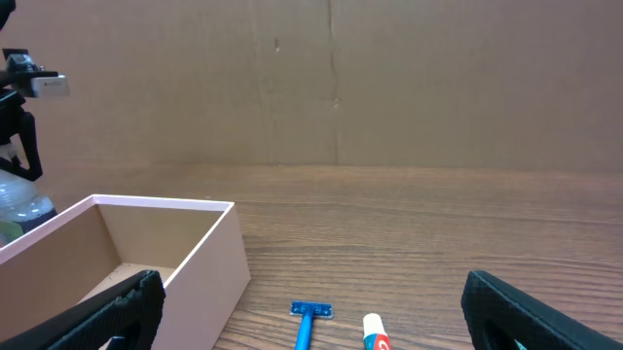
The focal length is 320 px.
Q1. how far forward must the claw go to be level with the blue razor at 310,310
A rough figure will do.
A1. 0.15 m

